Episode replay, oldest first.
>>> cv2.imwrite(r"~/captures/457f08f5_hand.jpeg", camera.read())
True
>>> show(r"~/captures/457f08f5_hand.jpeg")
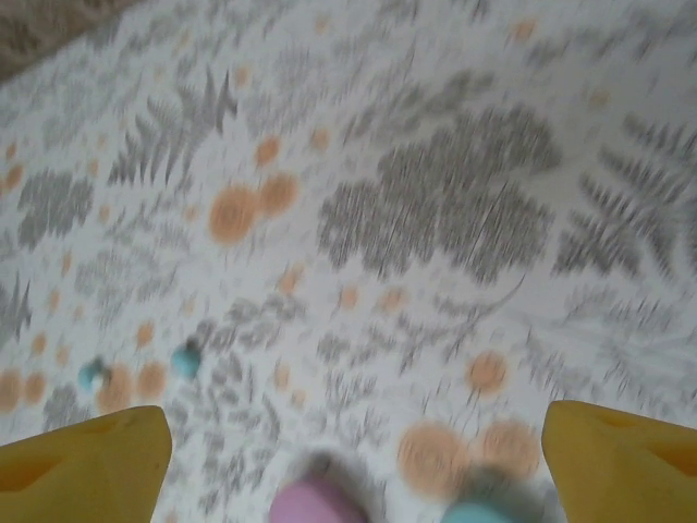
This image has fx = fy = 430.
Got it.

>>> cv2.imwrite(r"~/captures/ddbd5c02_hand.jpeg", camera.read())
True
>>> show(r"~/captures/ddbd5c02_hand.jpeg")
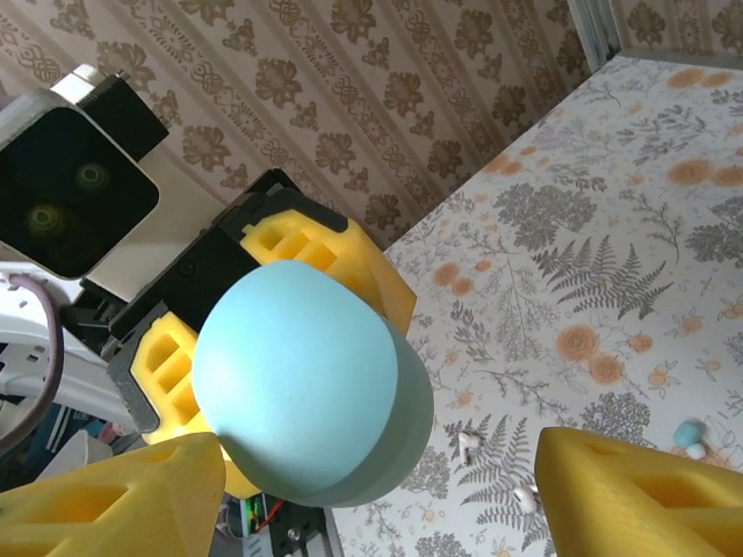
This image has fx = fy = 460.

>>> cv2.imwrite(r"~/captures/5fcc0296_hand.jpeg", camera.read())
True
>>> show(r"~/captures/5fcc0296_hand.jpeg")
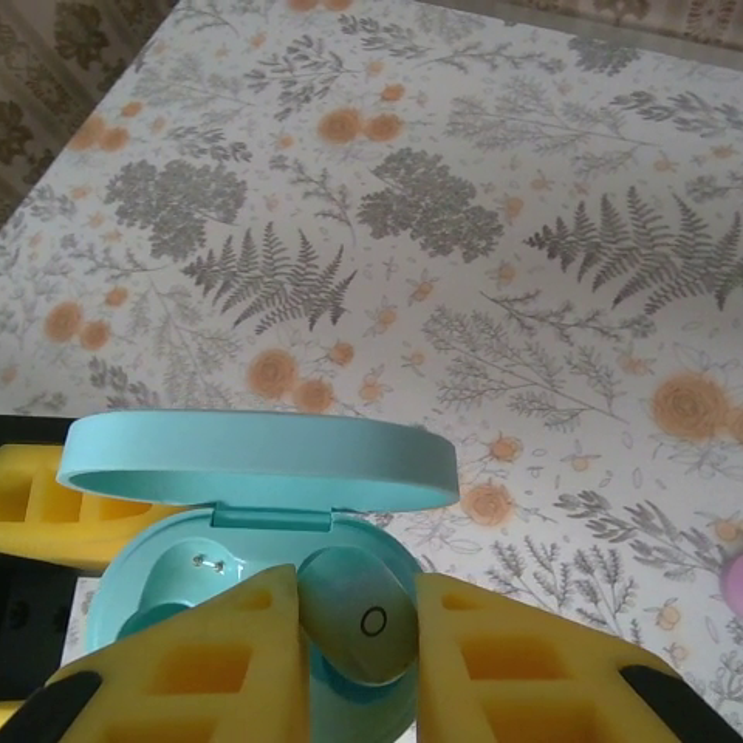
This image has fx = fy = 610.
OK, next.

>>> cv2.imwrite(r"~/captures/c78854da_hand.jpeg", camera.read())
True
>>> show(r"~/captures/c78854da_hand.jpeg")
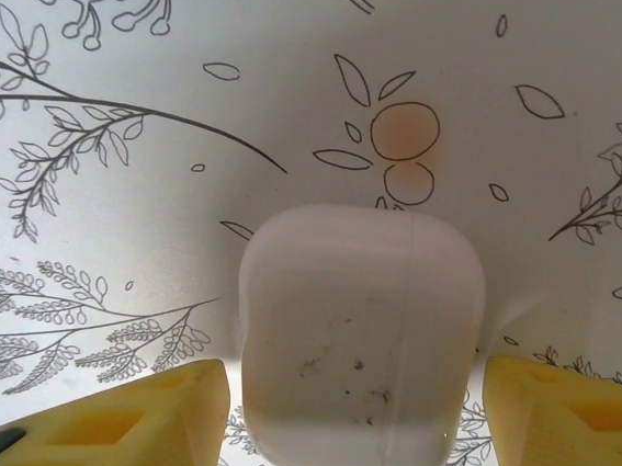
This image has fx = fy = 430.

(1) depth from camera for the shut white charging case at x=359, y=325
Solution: 7.9 cm
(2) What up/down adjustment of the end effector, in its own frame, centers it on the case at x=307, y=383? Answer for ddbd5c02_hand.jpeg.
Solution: 1.9 cm up
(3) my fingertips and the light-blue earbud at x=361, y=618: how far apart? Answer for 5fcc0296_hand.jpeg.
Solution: 1.3 cm
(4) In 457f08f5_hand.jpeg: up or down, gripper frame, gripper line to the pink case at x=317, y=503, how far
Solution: 14.1 cm down
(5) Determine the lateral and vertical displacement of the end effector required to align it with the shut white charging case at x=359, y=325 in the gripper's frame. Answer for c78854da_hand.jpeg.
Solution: 0.0 cm to the right, then 2.0 cm up
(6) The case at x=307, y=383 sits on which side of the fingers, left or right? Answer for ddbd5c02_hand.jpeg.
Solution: left
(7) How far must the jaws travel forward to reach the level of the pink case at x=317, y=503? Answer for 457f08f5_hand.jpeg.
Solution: 8.0 cm
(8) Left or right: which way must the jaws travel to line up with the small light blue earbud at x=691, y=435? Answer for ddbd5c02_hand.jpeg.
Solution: right
